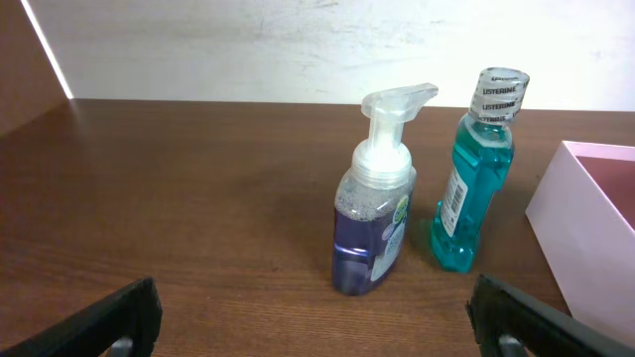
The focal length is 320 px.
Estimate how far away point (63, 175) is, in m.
0.43
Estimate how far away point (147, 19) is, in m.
0.56
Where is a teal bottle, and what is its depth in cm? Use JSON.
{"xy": [483, 143], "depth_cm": 23.3}
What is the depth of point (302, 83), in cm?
60.4
